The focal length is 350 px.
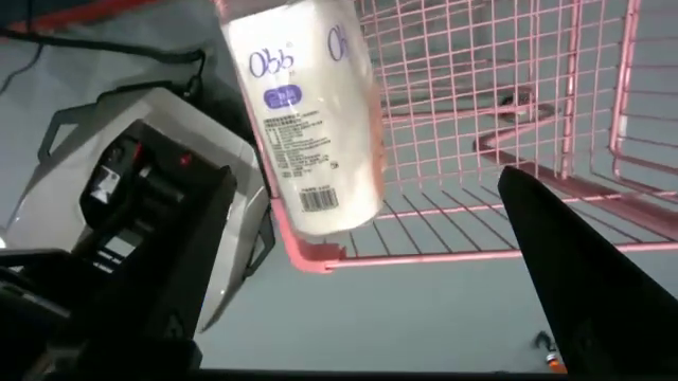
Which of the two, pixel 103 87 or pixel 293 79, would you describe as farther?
pixel 103 87

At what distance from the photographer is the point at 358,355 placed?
1184mm

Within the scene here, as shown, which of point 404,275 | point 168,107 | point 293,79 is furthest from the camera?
point 404,275

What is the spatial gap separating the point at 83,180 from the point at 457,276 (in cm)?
99.8

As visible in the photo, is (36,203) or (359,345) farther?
(359,345)

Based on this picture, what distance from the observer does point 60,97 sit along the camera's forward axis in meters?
0.927

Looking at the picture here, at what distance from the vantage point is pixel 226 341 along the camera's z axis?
3.889 ft

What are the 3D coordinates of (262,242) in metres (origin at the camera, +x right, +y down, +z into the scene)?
(-0.198, 0.139, 0.923)

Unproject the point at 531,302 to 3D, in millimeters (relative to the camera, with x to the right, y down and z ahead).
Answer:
(583, 335, 1039)

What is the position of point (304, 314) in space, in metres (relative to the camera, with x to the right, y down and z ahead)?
(-0.104, 0.397, 1.111)

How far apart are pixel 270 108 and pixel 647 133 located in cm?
109.5

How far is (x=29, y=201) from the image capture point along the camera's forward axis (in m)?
0.784

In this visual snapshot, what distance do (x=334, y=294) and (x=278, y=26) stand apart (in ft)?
3.110

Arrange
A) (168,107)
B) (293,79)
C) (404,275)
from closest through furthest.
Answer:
(293,79) → (168,107) → (404,275)

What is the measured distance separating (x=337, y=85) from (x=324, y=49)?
23 millimetres

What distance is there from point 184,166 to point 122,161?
0.160 meters

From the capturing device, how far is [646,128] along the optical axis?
2.909ft

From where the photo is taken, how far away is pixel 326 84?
0.220 meters

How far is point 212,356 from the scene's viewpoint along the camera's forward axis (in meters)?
1.232

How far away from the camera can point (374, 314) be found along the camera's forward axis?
108.8 centimetres

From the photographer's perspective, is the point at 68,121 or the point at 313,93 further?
the point at 68,121

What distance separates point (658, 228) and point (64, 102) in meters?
1.237

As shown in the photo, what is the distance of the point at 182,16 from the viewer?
32.63 inches
